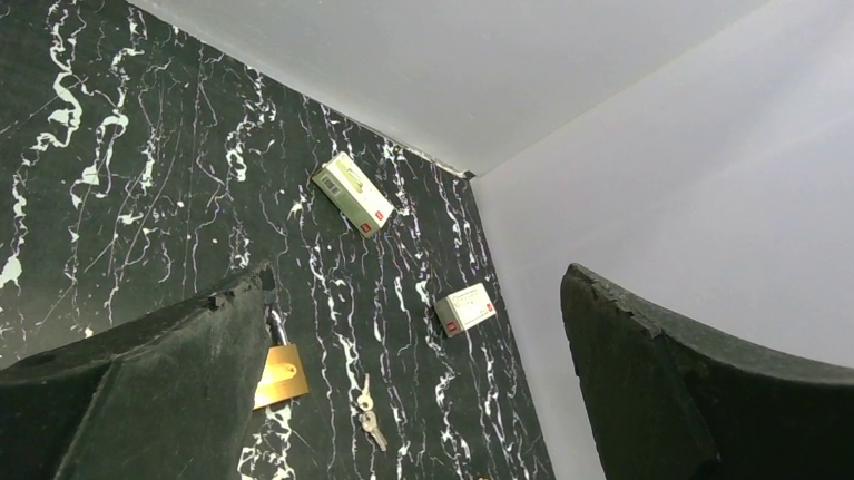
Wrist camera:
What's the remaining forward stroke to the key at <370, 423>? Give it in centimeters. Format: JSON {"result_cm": 8.1}
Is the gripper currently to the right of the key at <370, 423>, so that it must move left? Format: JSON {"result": true}
